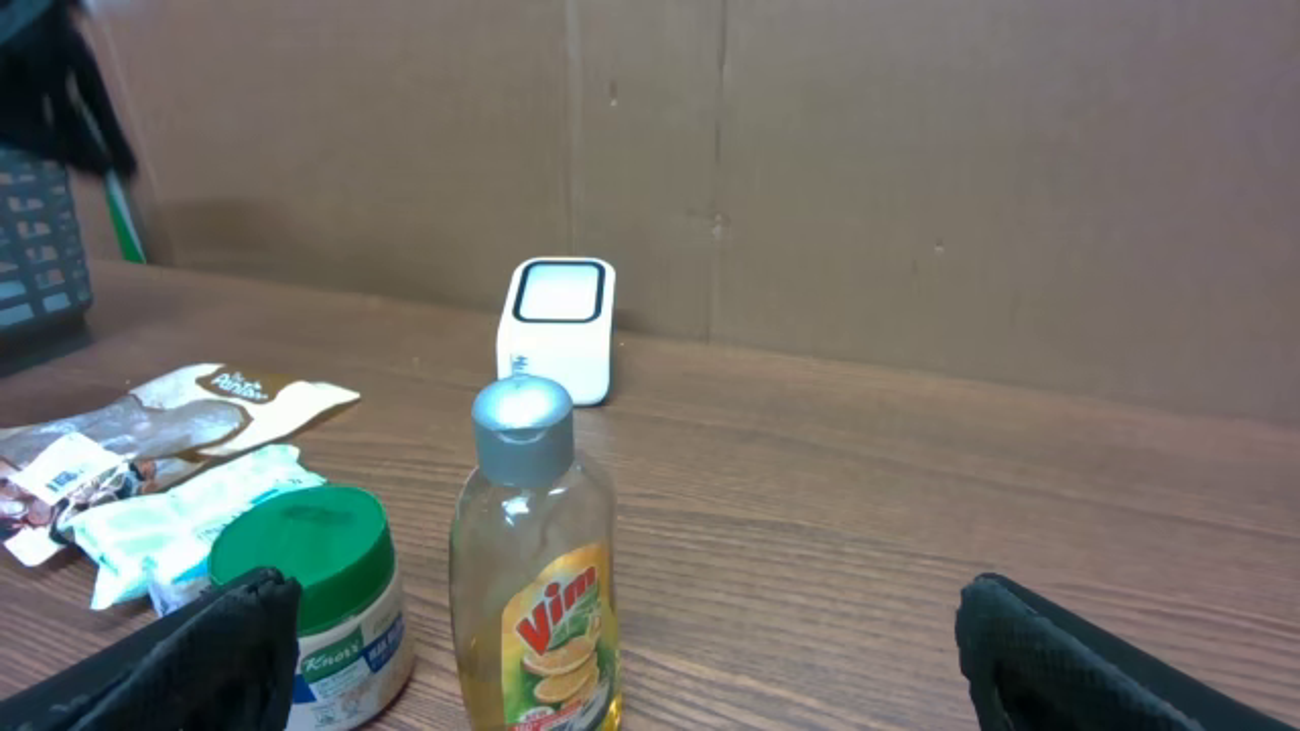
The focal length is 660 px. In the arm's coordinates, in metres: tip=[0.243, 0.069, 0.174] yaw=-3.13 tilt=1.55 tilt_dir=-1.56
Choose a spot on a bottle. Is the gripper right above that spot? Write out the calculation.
Bottle: at (535, 569)
Going straight down, the gripper lands: below the picture
Gap right in the picture ~ -0.034 m
Gap up in the picture ~ 0.089 m
Picture right, in the arm's axes = (cos(yaw), sin(yaw)) = (cos(-3.13), sin(-3.13)) = (-1.000, -0.012)
Picture up, in the arm's axes = (-sin(yaw), cos(yaw)) = (0.012, -1.000)
Move = gap right * picture right + gap up * picture up = -0.034 * (-1.000, -0.012) + 0.089 * (0.012, -1.000) = (0.035, -0.089) m
Target = tip + move = (0.243, 0.069) + (0.035, -0.089) = (0.278, -0.020) m
Length of the move = sqrt(0.035**2 + (-0.089)**2) = 0.096 m
Lined up (within 0.02 m)? 0.096 >= 0.02, so no
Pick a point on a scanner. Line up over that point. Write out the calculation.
Scanner: at (559, 325)
Going straight down, the gripper lands: below the picture
Gap right in the picture ~ -0.068 m
Gap up in the picture ~ 0.412 m
Picture right, in the arm's axes = (cos(yaw), sin(yaw)) = (cos(-3.13), sin(-3.13)) = (-1.000, -0.012)
Picture up, in the arm's axes = (-sin(yaw), cos(yaw)) = (0.012, -1.000)
Move = gap right * picture right + gap up * picture up = -0.068 * (-1.000, -0.012) + 0.412 * (0.012, -1.000) = (0.073, -0.411) m
Target = tip + move = (0.243, 0.069) + (0.073, -0.411) = (0.316, -0.342) m
Length of the move = sqrt(0.073**2 + (-0.411)**2) = 0.417 m
Already lined up (within 0.02 m)? 0.417 >= 0.02, so no
